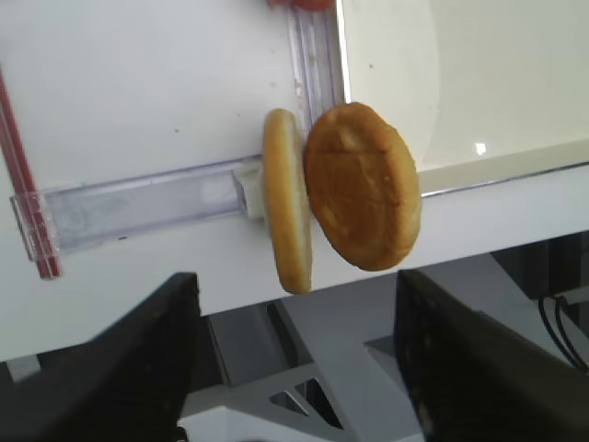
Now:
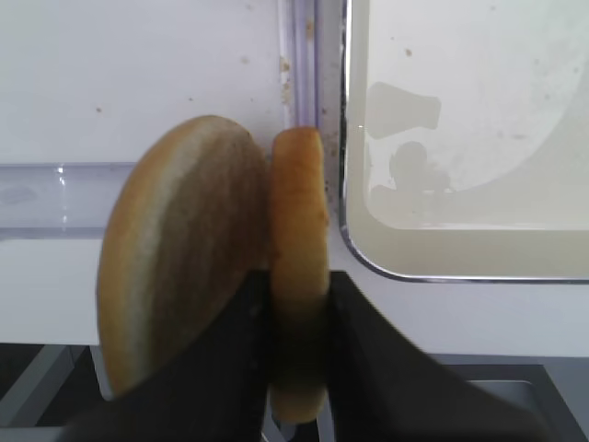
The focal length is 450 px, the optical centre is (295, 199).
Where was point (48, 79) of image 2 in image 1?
[139, 114]
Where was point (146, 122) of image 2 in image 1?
[210, 135]
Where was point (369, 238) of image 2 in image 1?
hidden
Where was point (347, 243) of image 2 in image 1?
hidden
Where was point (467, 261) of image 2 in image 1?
[431, 189]
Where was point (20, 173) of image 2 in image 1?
[116, 188]
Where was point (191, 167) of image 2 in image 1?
[292, 128]
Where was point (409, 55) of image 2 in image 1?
[372, 68]
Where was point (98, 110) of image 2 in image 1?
[176, 130]
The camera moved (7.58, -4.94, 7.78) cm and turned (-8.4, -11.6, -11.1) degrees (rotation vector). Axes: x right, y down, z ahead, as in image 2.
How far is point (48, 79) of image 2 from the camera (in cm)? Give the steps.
Match in image 1: (139, 114)
Lens distortion: small
With the camera's turn undone = (139, 114) rotated by (8.4, 11.6, 11.1) degrees = (256, 29)
Disparity in x = 256 - 48 = 208 px
Pixels from centre = 256 - 295 = -39 px
Depth = (focal length × move right - pixels from centre × move ahead) / disparity = (450 × 7.58 - (-39) × 7.78) / 208 = (3411 - (-303.42)) / 208 = 3714.42 / 208 = 17.9 cm
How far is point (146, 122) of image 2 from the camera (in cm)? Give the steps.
Match in image 1: (210, 135)
Lens distortion: small
With the camera's turn undone = (210, 135) rotated by (8.4, 11.6, 11.1) degrees = (321, 61)
Disparity in x = 321 - 146 = 175 px
Pixels from centre = 321 - 295 = 26 px
Depth = (focal length × move right - pixels from centre × move ahead) / disparity = (450 × 7.58 - 26 × 7.78) / 175 = (3411 - 202.28) / 175 = 3208.72 / 175 = 18.3 cm
